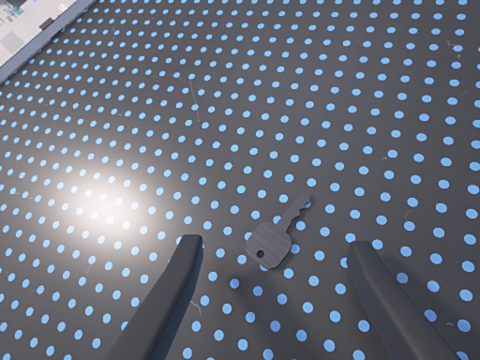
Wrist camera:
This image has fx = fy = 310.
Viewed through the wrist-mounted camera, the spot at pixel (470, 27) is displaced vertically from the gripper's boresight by nine centimetres up.
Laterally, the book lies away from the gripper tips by twenty-one centimetres left.
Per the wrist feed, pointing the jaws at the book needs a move up.
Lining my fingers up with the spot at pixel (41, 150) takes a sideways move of sixteen centimetres left.
